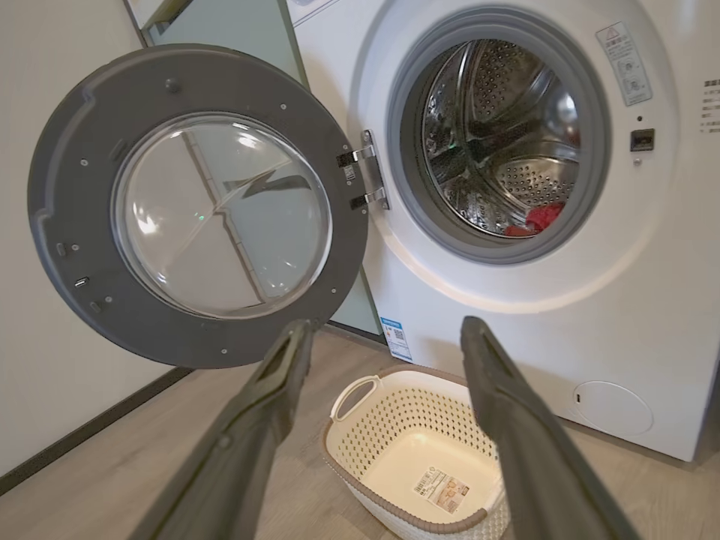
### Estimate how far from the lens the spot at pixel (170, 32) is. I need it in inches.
Somewhere near 34.5 in.

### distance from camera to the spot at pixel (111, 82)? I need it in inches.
Approximately 17.3 in.

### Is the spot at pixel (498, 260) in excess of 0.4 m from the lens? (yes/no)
Yes.

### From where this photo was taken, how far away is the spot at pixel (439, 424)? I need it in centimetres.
68.2 cm from the camera.

